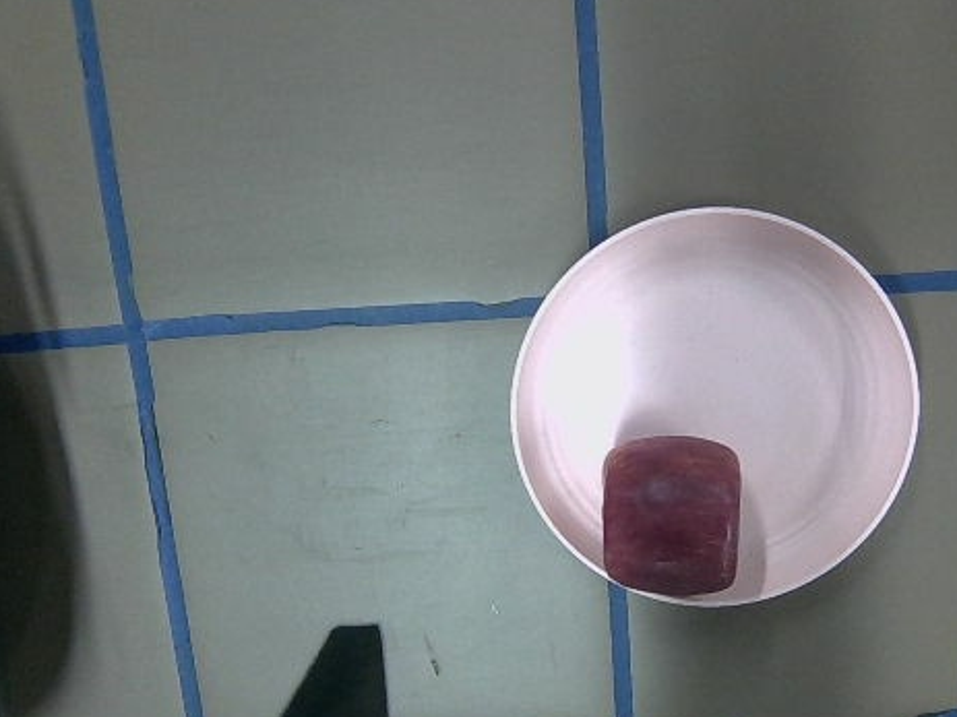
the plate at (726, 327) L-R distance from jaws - 0.042 meters right
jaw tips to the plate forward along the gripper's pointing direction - 0.332 meters
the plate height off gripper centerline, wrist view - 0.013 meters up
